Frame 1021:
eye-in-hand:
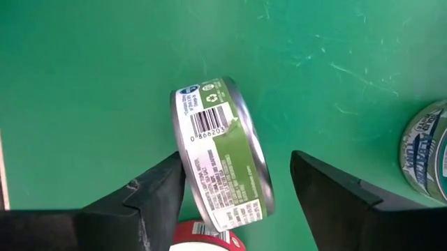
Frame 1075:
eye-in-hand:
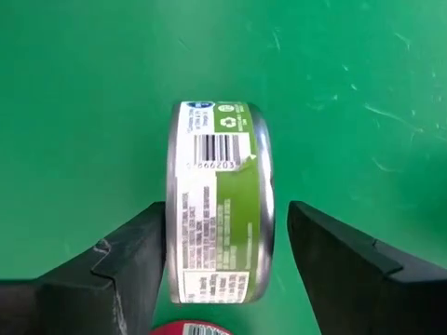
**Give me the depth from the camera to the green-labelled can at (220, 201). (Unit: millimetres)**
The depth is 92 mm.

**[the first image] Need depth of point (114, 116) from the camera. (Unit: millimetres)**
About 177 mm.

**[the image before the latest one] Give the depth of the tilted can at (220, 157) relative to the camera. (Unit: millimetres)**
It's about 93 mm away.

